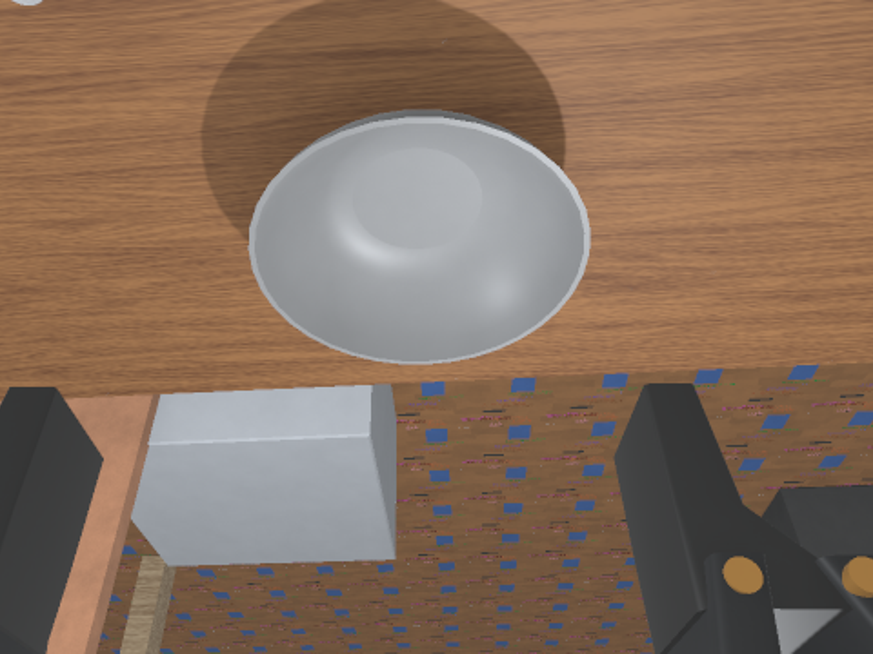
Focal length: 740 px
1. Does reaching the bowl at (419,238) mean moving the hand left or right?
Right.
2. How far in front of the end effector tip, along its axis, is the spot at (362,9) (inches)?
9.9 inches.
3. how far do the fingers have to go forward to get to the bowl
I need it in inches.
9.7 inches.
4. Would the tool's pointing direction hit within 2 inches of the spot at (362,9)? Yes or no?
No.
